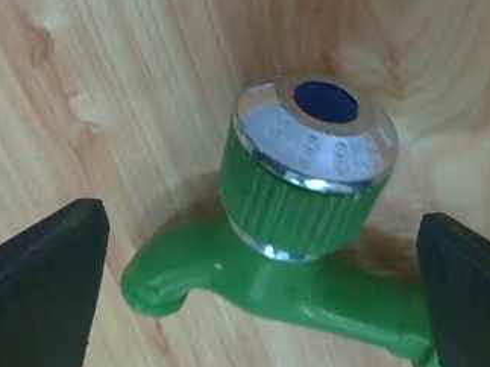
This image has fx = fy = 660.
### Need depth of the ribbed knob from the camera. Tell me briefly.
Around 13.7 cm.

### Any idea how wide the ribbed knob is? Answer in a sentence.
That'd be about 3.5 cm.

